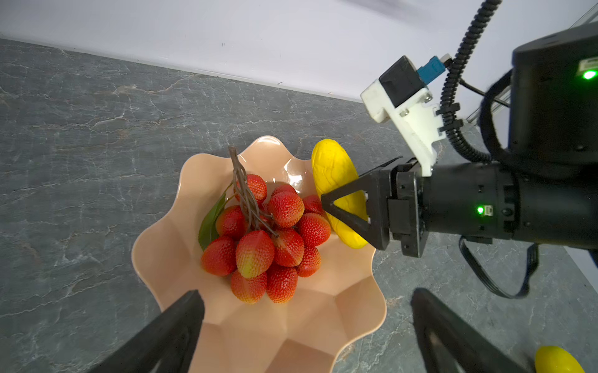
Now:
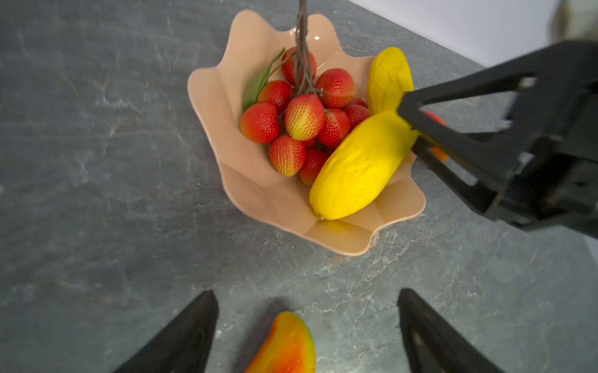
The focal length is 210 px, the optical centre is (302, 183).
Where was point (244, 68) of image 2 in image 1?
[197, 202]
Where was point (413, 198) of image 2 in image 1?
[373, 305]
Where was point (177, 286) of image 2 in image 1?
out of view
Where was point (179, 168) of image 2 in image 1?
[136, 314]
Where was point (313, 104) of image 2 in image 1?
[260, 241]
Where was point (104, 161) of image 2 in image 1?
[57, 328]
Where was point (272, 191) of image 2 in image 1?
[229, 325]
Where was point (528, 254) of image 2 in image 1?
[522, 312]
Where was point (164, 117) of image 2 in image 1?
[124, 261]
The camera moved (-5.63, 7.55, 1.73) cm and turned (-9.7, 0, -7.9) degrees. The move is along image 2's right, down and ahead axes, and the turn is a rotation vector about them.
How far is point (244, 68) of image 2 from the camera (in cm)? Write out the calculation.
Same point in image 1: (197, 202)
Lens distortion: small, but non-square pixels can throw off triangulation
Estimated depth ~ 21.8 cm
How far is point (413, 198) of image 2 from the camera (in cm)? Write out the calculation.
Same point in image 1: (373, 305)
Lens distortion: small, but non-square pixels can throw off triangulation
Estimated depth ~ 22.1 cm
